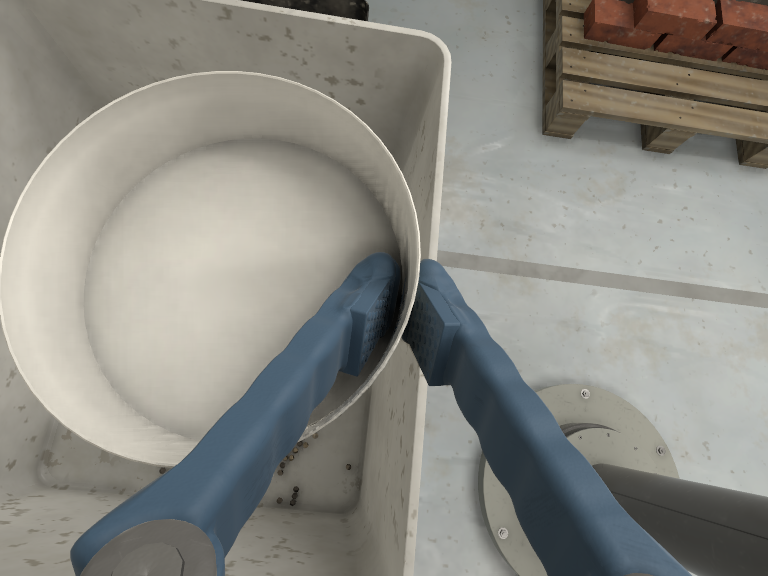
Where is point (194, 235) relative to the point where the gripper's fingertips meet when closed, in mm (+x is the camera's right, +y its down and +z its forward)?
(-83, -23, 4)

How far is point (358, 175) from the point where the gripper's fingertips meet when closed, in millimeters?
52

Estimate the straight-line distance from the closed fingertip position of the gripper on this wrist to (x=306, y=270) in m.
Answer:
0.038

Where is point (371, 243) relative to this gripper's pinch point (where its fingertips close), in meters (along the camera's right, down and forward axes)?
(-0.011, -0.020, 0.005)

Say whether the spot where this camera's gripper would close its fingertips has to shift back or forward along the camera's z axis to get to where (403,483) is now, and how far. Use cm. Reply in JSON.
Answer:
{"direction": "forward", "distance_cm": 19.9}

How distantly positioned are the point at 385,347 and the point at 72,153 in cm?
13.0

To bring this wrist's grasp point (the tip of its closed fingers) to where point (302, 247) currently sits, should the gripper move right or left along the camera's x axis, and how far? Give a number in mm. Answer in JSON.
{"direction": "left", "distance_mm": 39}

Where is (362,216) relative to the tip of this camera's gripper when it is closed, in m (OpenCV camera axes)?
(-0.015, -0.031, 0.008)

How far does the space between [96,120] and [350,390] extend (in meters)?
0.130

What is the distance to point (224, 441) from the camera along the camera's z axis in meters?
0.087

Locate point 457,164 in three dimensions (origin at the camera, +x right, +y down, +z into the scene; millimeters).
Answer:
(235, -395, 1419)

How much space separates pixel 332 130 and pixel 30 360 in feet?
0.412

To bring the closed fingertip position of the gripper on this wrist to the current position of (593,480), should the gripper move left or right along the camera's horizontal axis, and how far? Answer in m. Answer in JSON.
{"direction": "right", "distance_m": 0.037}

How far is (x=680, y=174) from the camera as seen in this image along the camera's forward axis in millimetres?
1493

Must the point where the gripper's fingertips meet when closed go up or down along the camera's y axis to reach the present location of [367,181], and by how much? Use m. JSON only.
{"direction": "up", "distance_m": 0.045}

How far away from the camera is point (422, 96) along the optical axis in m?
0.536

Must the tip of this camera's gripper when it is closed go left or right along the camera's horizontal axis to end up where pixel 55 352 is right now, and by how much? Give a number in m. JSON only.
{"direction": "left", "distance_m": 0.115}

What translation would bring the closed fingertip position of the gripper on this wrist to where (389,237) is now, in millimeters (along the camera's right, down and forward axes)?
(-4, -22, 5)

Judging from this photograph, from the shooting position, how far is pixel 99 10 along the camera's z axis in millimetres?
478

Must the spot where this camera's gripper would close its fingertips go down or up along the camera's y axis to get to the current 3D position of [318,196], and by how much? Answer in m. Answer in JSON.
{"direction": "up", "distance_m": 0.040}
